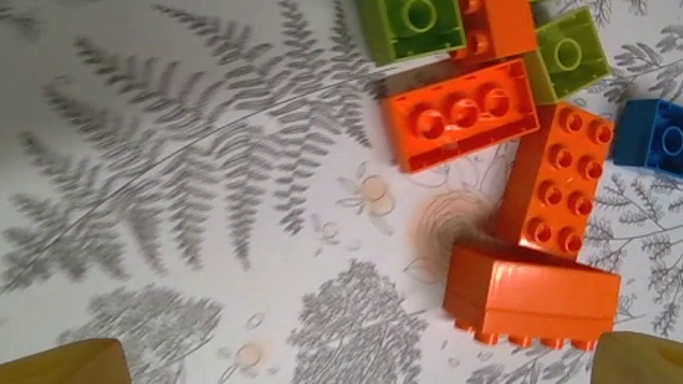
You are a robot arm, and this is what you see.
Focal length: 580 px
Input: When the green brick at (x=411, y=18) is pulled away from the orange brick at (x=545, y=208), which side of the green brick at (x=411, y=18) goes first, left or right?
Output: left
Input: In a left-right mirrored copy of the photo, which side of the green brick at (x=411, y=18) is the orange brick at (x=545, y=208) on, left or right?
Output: left
